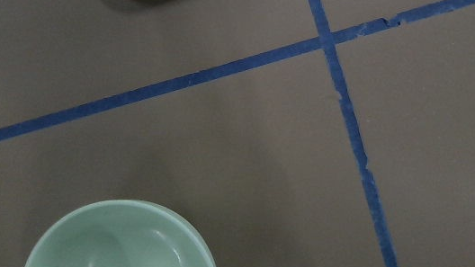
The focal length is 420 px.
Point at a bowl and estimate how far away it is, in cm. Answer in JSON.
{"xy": [112, 247], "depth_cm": 31.9}
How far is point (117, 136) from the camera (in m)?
0.34
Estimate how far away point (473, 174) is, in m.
0.32
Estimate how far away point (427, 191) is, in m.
0.32
